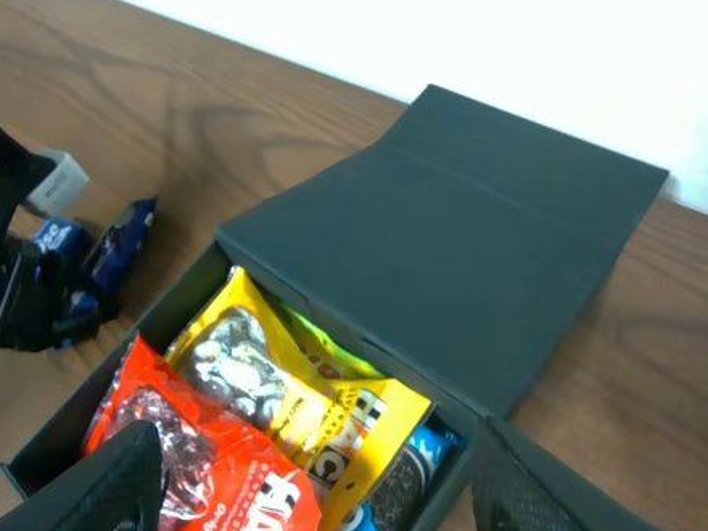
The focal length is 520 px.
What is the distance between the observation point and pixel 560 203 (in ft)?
1.266

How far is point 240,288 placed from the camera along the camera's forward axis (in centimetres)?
33.1

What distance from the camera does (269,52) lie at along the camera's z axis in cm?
57.7

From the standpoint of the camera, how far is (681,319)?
34.0cm

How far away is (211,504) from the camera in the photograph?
0.256 metres

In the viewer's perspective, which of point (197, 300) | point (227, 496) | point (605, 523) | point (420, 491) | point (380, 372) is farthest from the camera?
point (197, 300)

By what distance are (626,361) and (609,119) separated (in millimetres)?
180

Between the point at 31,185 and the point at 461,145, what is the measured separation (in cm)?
31.5

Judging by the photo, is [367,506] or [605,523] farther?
[367,506]

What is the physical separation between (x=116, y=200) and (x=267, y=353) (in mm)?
258

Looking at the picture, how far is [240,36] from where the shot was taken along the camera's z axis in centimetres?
58.5

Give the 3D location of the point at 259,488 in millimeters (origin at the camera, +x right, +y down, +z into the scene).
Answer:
(-46, 108, 249)

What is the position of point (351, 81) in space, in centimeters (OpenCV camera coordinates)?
(-0.3, -18.8, 53.5)

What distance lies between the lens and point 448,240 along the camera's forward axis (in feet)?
1.145

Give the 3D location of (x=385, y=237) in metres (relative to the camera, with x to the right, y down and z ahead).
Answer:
(0.020, -0.018, 0.344)

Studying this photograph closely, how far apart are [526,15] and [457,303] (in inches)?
8.50

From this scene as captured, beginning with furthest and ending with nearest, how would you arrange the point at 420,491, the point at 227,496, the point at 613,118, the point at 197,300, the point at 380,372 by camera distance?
the point at 613,118, the point at 197,300, the point at 380,372, the point at 420,491, the point at 227,496

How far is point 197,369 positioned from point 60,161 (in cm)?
16.7

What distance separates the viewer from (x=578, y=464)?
307 mm

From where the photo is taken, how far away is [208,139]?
19.02 inches

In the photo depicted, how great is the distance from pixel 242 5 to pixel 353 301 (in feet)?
1.327

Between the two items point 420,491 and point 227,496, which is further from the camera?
point 420,491

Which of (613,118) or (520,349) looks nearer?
(520,349)
